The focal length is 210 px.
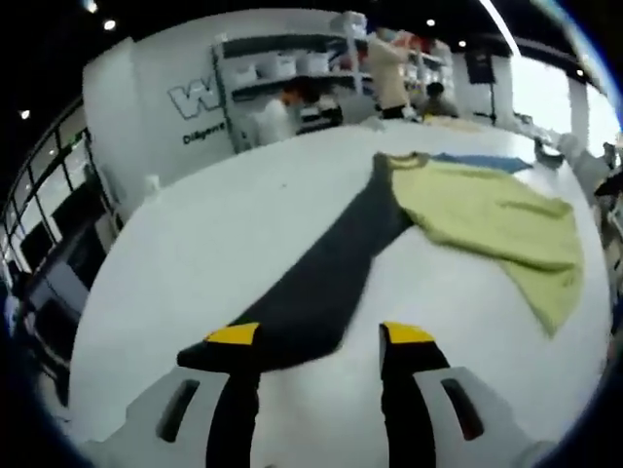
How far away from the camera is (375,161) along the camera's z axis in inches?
13.79

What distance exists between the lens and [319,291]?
17.1 centimetres

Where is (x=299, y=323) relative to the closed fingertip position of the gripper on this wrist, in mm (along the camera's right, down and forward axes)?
(-10, 15, 20)

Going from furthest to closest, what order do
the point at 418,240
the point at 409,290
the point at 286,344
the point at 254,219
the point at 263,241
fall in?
the point at 254,219
the point at 263,241
the point at 418,240
the point at 409,290
the point at 286,344

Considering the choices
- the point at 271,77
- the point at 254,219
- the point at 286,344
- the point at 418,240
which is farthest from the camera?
the point at 271,77

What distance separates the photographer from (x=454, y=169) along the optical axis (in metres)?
0.34

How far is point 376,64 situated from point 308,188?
5.233 ft

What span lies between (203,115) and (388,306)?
2.65 meters

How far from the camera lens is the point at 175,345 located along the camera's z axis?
144mm

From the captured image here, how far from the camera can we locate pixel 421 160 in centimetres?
40.0

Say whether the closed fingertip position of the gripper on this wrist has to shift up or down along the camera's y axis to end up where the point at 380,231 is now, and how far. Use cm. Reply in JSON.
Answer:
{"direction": "up", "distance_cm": 5.4}

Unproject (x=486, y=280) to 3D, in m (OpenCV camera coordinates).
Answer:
(0.162, 0.043, 0.145)

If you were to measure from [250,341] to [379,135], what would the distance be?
815mm

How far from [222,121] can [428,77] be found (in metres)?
3.56

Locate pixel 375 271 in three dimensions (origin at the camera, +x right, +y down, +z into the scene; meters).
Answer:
(0.055, 0.034, 0.188)

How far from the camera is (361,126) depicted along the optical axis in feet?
3.12

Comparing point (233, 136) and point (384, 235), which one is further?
point (233, 136)

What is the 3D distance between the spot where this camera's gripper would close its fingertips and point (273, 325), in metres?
0.04

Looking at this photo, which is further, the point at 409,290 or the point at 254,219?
the point at 254,219

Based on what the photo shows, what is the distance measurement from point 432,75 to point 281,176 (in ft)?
13.93

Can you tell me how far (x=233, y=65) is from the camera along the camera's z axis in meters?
1.35

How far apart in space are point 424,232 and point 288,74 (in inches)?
88.37

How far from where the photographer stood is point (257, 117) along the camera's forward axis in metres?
1.27

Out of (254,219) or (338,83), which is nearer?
(254,219)

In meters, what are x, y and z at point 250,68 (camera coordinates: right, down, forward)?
(-0.642, -1.612, 1.458)

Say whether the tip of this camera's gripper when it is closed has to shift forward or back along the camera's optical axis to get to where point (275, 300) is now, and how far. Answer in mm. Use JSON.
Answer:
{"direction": "forward", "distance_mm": 44}

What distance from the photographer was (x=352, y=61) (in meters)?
1.79
